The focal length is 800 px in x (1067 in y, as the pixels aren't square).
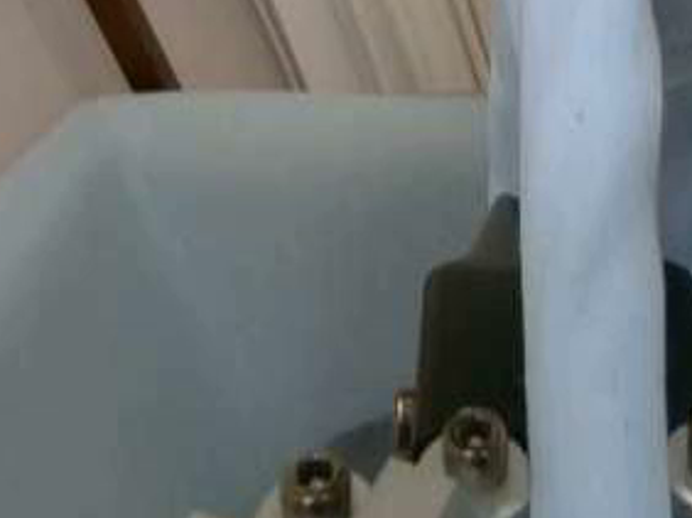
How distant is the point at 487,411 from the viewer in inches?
3.96

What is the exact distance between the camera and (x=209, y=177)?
77.6 centimetres

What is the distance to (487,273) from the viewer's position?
124mm

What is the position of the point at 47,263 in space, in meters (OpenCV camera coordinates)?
(-0.253, 0.003, 0.732)

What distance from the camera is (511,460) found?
0.10m

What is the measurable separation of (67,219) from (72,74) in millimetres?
208

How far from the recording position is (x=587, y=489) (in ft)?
0.29

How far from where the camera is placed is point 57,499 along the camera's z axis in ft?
2.26

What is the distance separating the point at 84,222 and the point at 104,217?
0.02 m

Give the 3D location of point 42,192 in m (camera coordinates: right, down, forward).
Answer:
(-0.269, -0.045, 0.768)

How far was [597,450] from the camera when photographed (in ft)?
0.30

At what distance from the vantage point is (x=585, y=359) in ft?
0.31

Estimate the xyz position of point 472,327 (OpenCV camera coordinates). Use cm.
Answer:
(1.9, 0.8, 11.7)

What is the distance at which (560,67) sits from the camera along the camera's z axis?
10.6cm
